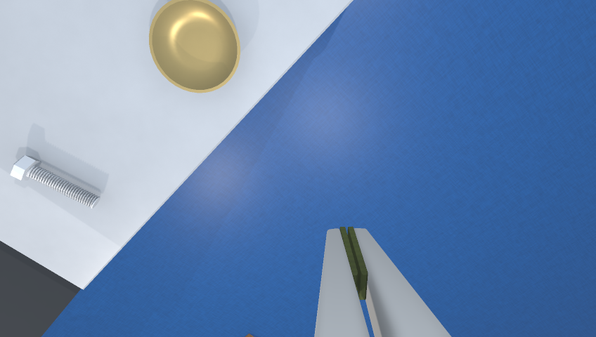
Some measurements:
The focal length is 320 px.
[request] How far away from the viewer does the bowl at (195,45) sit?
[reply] Maybe 0.32 m.
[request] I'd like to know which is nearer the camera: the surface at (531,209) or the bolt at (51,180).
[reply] The bolt at (51,180) is nearer the lens.
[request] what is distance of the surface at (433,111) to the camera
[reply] Somewhere near 1.27 m.
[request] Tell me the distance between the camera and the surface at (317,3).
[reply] About 0.31 m from the camera.
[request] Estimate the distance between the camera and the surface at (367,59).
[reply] Roughly 1.19 m.
